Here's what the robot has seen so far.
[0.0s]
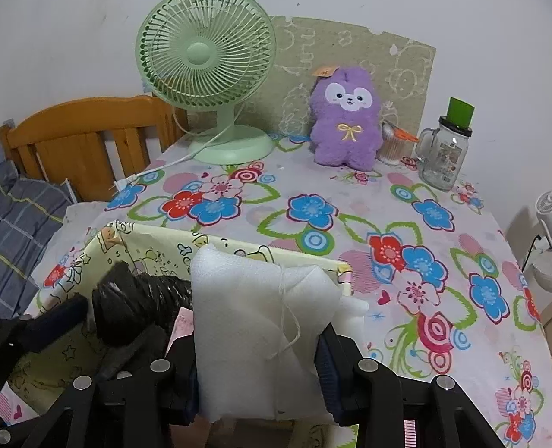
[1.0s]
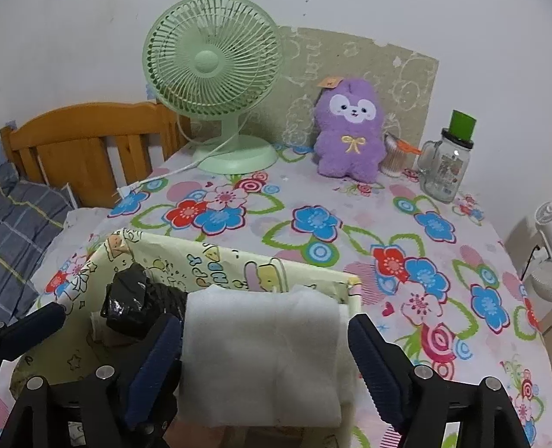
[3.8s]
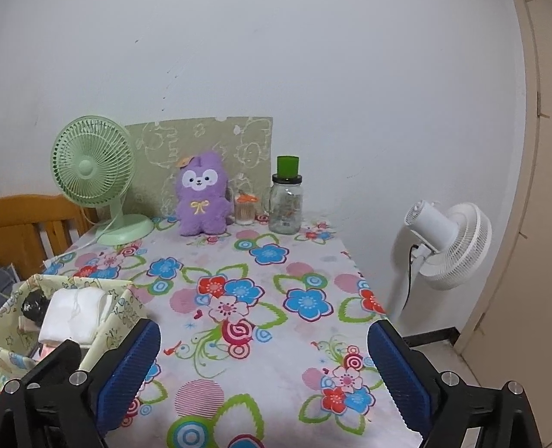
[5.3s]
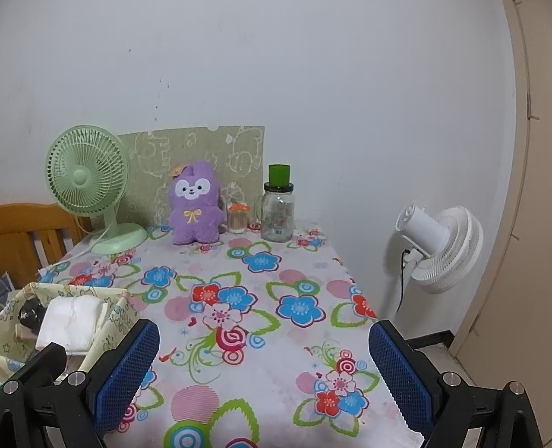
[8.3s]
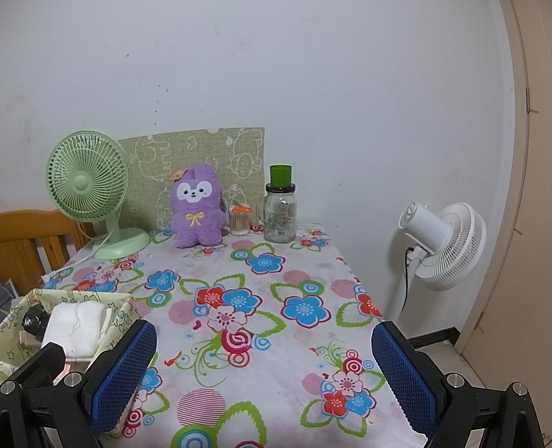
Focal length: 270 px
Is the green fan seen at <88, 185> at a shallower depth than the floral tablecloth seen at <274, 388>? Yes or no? No
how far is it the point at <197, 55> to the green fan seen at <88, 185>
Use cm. approx 44.5 centimetres
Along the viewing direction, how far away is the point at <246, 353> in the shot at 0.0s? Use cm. 8.6 centimetres or so.
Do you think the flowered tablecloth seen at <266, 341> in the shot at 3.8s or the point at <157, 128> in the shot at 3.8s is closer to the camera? The flowered tablecloth seen at <266, 341> in the shot at 3.8s is closer.
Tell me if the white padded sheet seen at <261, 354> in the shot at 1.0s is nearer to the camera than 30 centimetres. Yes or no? Yes
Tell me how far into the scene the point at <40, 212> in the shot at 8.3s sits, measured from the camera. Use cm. Around 62.7 centimetres.
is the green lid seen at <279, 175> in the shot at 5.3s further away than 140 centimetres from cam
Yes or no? No
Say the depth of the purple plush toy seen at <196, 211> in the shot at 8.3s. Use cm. The camera is 62.9 centimetres from the purple plush toy seen at <196, 211> in the shot at 8.3s.
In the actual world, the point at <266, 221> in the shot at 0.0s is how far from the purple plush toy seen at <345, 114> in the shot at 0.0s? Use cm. Best guess: 26.2 centimetres.
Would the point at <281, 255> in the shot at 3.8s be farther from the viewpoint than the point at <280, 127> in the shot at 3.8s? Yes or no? No
